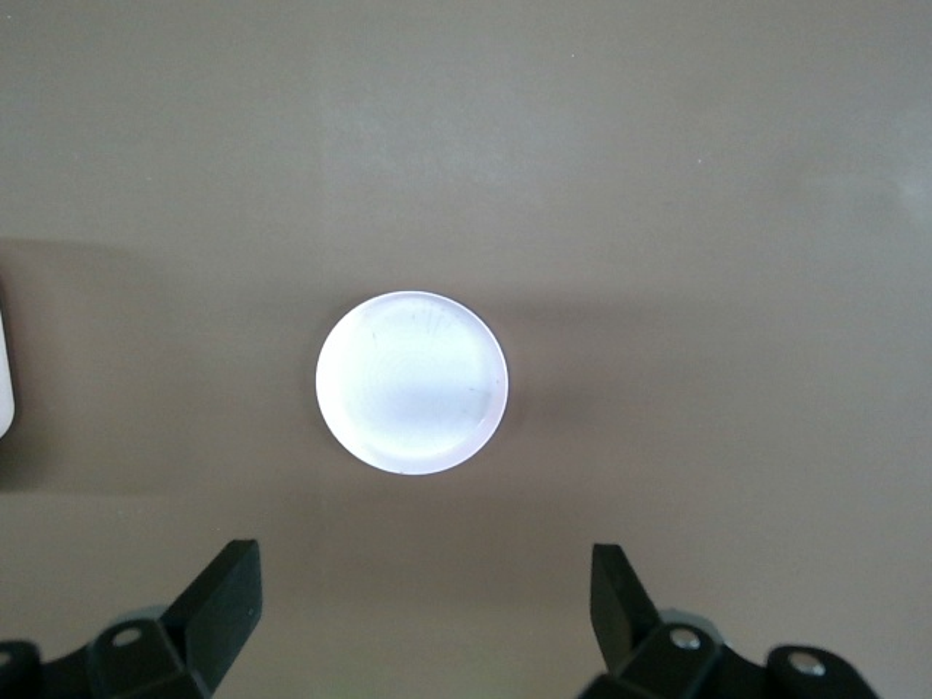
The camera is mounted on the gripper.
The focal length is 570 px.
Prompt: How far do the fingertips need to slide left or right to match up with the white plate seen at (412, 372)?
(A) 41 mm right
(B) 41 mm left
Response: B

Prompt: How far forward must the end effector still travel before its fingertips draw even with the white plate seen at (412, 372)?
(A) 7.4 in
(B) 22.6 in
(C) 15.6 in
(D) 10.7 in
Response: C

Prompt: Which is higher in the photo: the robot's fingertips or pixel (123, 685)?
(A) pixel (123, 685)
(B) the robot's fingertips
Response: B

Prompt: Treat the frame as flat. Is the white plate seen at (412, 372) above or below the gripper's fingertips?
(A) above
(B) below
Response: A

